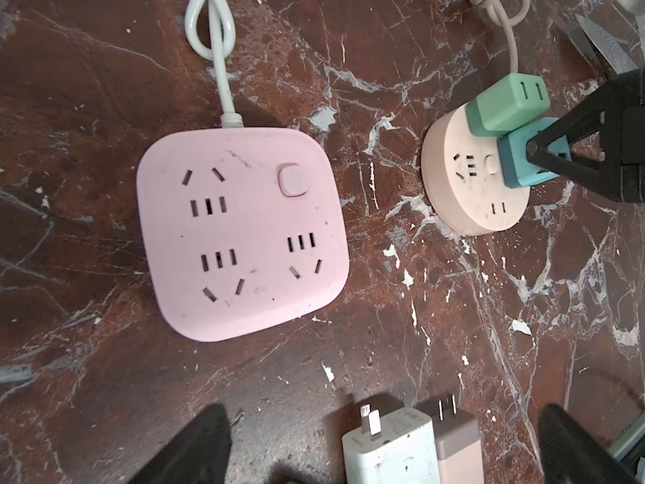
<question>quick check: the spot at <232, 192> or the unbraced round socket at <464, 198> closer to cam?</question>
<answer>The spot at <232, 192></answer>
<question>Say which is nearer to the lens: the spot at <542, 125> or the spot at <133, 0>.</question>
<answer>The spot at <133, 0></answer>
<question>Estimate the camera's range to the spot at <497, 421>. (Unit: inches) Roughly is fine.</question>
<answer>11 in</answer>
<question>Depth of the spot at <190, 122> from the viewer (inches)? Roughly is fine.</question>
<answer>9 in</answer>
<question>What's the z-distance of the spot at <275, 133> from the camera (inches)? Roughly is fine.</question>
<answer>8 in</answer>
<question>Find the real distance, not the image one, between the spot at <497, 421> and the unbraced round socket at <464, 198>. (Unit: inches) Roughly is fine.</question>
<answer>7 in</answer>
